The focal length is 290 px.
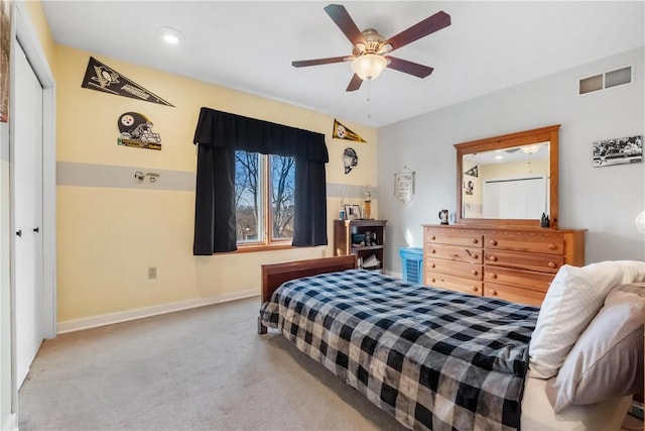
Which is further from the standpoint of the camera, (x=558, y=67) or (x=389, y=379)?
(x=558, y=67)

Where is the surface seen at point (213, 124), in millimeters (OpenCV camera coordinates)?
(-1254, -1040, 3363)

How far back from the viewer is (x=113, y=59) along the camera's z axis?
2.85 metres

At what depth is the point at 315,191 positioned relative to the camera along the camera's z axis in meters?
4.25

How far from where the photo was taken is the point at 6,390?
136 cm

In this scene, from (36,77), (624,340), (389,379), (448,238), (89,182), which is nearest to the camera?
(624,340)

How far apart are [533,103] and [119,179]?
4.49m

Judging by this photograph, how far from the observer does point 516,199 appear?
3426 mm

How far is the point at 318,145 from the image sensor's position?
4277 mm

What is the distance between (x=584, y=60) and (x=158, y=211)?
4551 mm

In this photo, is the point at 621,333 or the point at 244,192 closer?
the point at 621,333

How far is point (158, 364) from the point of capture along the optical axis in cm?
207

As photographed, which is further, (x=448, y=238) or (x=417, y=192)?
(x=417, y=192)

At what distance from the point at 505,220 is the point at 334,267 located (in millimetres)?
2172

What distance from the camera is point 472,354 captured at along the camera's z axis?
125 cm

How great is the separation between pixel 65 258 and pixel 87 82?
163 cm

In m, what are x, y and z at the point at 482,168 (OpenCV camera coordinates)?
(2.04, -0.61, 3.75)

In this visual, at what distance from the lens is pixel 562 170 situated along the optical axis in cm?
310

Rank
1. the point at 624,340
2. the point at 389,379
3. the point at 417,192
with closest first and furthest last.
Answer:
the point at 624,340 < the point at 389,379 < the point at 417,192

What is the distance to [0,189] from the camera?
1354 millimetres

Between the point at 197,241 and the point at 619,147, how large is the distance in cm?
429

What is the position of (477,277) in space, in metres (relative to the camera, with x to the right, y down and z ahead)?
(1.77, 0.70, 3.36)

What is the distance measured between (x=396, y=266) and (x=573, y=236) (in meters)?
2.46
